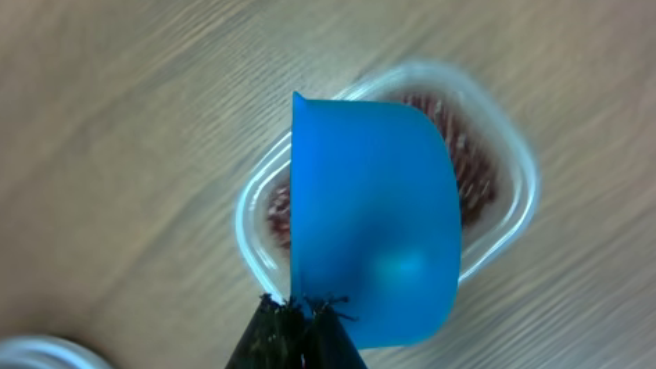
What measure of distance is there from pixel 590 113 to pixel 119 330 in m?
0.36

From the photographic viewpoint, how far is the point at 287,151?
24.9 centimetres

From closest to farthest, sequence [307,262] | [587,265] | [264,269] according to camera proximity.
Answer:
[307,262] → [264,269] → [587,265]

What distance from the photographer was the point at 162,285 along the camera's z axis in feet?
1.08

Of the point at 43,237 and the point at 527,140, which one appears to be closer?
the point at 527,140

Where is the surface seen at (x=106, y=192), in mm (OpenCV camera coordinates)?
(-168, 6, 334)

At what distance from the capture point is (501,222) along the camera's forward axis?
245 millimetres

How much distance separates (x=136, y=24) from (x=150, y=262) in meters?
0.18

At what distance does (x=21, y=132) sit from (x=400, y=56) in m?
0.30

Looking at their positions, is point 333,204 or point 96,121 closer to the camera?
point 333,204

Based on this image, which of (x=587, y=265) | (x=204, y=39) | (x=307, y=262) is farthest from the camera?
(x=204, y=39)

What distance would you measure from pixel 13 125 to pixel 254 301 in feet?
0.77

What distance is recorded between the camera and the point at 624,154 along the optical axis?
0.30 meters

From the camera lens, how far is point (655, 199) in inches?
11.74

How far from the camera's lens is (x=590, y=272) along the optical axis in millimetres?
302

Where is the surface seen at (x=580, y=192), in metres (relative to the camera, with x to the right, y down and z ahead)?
(0.165, 0.005, 0.302)

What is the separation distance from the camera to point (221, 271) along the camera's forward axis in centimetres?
32.6

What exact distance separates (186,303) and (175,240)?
46 millimetres

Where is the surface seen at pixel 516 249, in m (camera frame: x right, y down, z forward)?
(0.125, 0.042, 0.306)

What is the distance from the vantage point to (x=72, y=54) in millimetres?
335

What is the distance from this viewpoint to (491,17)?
30.6 centimetres

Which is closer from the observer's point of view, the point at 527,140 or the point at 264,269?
the point at 264,269

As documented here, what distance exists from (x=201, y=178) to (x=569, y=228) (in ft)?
0.83
